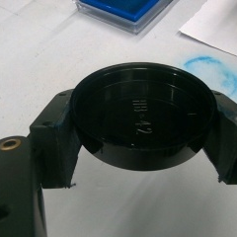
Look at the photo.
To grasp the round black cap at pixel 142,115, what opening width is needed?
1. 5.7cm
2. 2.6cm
1
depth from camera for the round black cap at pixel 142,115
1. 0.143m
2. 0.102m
2
